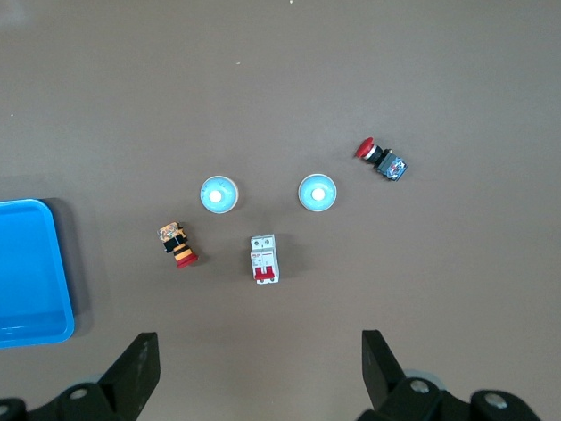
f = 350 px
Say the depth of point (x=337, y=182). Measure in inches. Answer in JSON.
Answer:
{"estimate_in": 23}
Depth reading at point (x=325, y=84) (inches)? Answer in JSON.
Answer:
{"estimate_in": 22}
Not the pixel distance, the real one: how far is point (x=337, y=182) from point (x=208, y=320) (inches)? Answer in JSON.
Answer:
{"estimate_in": 13}
